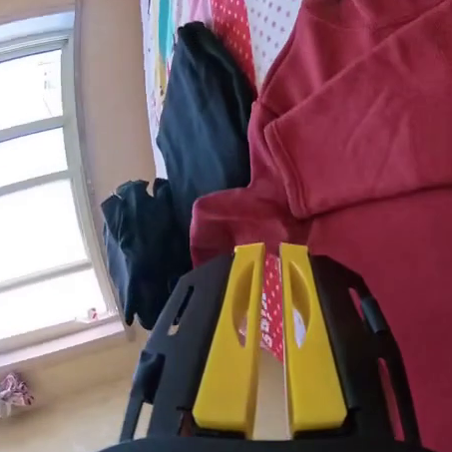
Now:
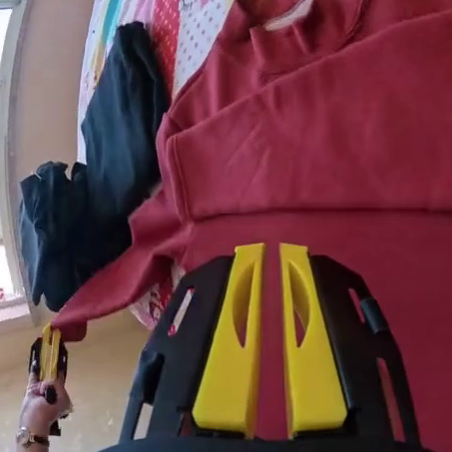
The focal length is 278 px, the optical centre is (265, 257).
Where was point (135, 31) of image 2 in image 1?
[197, 29]
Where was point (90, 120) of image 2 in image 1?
[165, 132]
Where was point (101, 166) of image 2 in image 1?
[184, 176]
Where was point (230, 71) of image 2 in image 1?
[330, 36]
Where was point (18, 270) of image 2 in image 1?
[109, 290]
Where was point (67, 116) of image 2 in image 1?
[139, 139]
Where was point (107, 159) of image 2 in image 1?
[190, 167]
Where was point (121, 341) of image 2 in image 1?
hidden
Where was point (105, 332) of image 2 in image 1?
hidden
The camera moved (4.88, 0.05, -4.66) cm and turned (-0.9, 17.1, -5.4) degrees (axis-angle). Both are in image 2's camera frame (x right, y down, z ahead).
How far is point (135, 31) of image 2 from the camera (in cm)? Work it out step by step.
Match in image 1: (197, 29)
Lens distortion: too large to triangulate
Depth ~ 33.3 cm
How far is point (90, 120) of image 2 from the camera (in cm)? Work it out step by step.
Match in image 1: (165, 132)
Lens distortion: too large to triangulate
Depth ~ 49.5 cm
